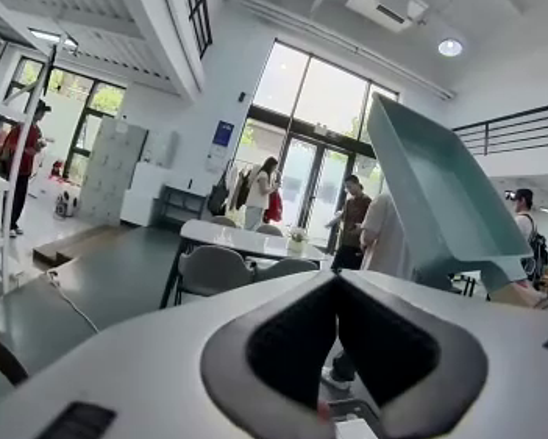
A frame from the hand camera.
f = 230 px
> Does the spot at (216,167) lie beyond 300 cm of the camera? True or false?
true
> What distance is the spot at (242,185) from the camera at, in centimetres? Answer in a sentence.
It's roughly 430 cm from the lens.
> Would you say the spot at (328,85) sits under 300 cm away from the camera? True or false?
false
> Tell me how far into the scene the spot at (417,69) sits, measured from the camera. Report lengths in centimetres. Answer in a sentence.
It's 420 cm away.
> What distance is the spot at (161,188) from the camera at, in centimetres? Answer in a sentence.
I'd say 403 cm.
